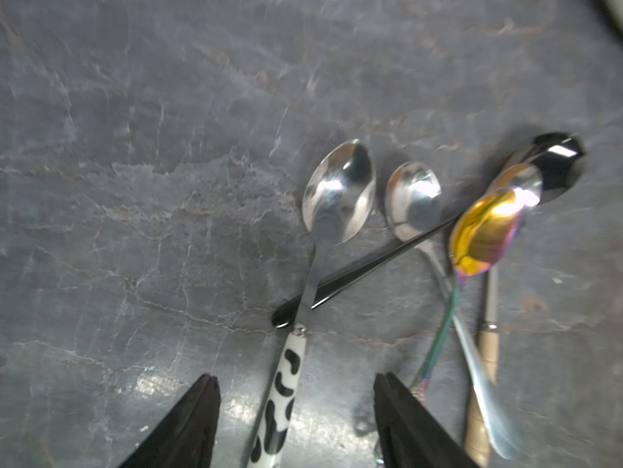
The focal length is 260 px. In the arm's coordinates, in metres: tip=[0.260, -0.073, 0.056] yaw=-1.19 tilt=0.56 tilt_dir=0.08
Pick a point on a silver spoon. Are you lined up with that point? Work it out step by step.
Silver spoon: at (338, 195)
Spot straight below the gripper: (278, 340)
Error right in the image ≈ 0.031 m
Error up in the image ≈ 0.075 m
Image right, in the arm's axes = (cos(yaw), sin(yaw)) = (cos(-1.19), sin(-1.19)) = (0.372, -0.928)
Image up, in the arm's axes = (-sin(yaw), cos(yaw)) = (0.928, 0.372)
Move = error right × image right + error up × image up = 0.031 × (0.372, -0.928) + 0.075 × (0.928, 0.372) = (0.081, -0.001) m
New position = tip + move = (0.260, -0.073) + (0.081, -0.001) = (0.341, -0.074) m
Length of the move = √(0.081² + (-0.001)²) = 0.081 m
Lined up (within 0.02 m)? 0.081 ≥ 0.02, so no
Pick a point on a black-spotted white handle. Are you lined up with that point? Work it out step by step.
Black-spotted white handle: at (286, 385)
Spot straight below the gripper: (278, 340)
Error right in the image ≈ 0.003 m
Error up in the image ≈ -0.017 m
Image right, in the arm's axes = (cos(yaw), sin(yaw)) = (cos(-1.19), sin(-1.19)) = (0.372, -0.928)
Image up, in the arm's axes = (-sin(yaw), cos(yaw)) = (0.928, 0.372)
Move = error right × image right + error up × image up = 0.003 × (0.372, -0.928) + (-0.017) × (0.928, 0.372) = (-0.015, -0.009) m
New position = tip + move = (0.260, -0.073) + (-0.015, -0.009) = (0.245, -0.082) m
Length of the move = √((-0.015)² + (-0.009)²) = 0.017 m
Lined up (within 0.02 m)? 0.017 < 0.02, so yes
